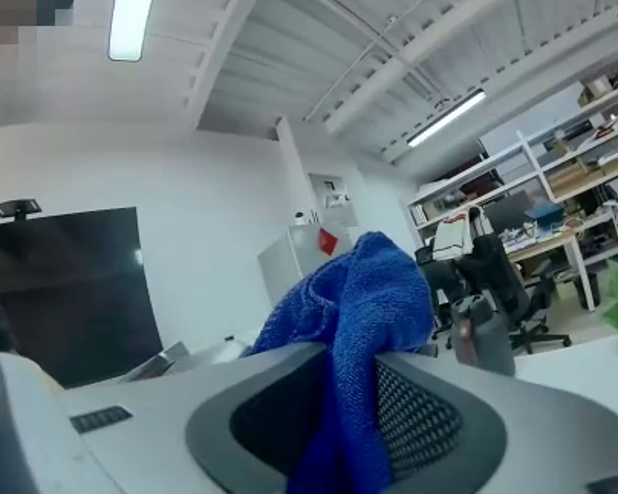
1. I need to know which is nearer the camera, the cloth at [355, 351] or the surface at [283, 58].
cloth at [355, 351]
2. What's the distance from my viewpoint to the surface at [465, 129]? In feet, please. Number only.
9.0
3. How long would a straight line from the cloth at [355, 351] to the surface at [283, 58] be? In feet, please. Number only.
7.5
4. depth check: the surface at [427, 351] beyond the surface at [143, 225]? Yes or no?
No
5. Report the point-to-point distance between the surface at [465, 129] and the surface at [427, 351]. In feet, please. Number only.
11.5
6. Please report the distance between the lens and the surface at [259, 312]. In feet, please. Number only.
5.6
